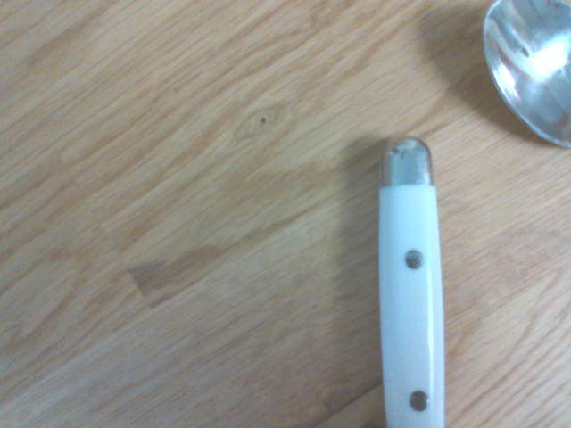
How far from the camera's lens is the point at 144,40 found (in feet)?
0.504

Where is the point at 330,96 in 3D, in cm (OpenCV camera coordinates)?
(1.2, -3.2, 15.2)

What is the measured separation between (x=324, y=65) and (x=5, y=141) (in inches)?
3.58

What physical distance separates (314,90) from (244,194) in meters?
0.035

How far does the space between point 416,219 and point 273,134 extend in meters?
0.047

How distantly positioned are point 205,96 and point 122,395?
0.084m

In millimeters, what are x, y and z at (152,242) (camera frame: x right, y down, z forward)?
(-37, 9, 148)

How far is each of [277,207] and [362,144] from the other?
0.097 ft

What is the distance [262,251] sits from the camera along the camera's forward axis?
0.485 feet

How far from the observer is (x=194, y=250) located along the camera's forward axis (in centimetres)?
14.8

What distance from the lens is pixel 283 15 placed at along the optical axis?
6.07 inches

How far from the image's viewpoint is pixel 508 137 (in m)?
0.151

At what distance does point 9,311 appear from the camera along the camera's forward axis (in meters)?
0.146

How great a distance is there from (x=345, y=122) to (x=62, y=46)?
8.2cm

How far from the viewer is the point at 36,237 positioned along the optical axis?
0.148 meters

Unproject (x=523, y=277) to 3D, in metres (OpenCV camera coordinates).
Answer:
(0.064, 0.019, 0.147)

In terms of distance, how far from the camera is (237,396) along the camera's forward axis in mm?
144

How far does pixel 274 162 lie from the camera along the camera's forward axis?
0.150 metres
